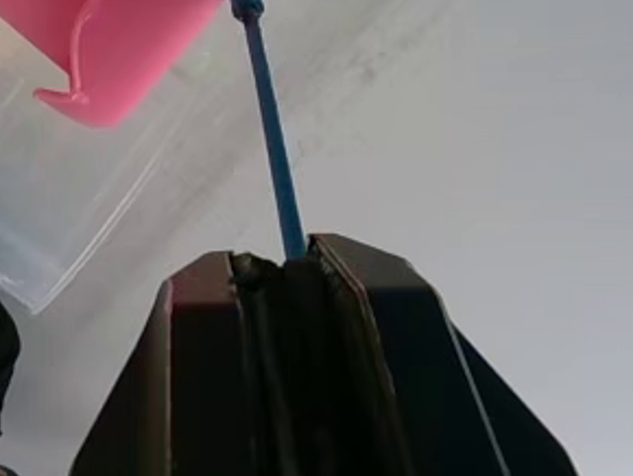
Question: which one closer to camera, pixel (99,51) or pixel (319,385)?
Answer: pixel (319,385)

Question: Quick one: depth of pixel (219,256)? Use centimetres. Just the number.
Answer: 8.8

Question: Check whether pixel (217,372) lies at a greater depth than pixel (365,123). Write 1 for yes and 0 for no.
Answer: 0

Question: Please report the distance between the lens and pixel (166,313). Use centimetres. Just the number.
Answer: 7.2

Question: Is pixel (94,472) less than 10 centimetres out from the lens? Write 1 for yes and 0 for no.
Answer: 1

